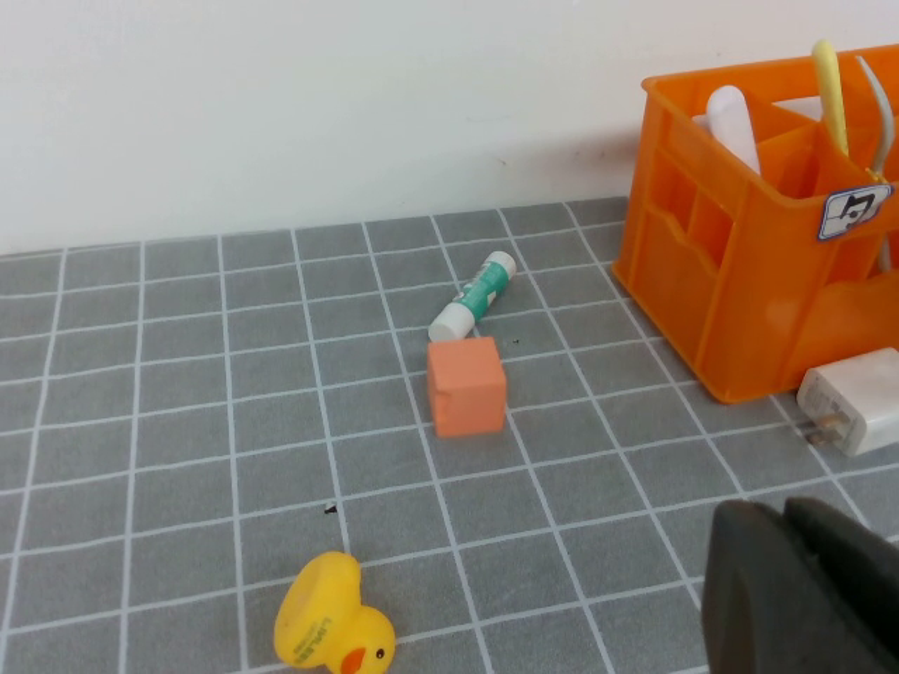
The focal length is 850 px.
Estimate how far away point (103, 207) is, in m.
0.597
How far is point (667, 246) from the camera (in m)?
0.503
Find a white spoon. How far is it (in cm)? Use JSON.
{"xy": [731, 125], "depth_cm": 43.8}
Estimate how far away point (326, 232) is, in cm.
62.8
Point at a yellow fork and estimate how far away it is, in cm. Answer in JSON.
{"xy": [829, 84], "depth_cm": 44.4}
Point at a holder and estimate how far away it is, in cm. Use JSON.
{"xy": [731, 281], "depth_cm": 44.5}
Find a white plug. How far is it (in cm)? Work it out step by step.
Location: (857, 407)
Edge pixels: (843, 360), (868, 450)
Apparent size = √((868 - 843)² + (450 - 360)²) = 93 px
Actual size ≈ 5.1 cm
Distance = focal length · actual size / apparent size = 850 · 5.1 / 93 = 46.6 cm
